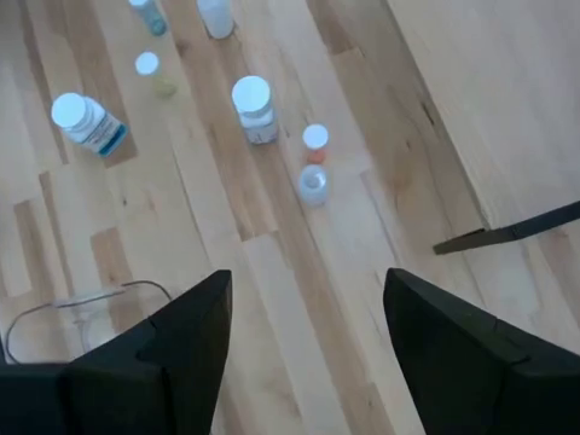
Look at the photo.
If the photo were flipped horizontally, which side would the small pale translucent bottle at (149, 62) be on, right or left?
Right
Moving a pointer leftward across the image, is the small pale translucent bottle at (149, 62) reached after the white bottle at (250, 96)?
Yes
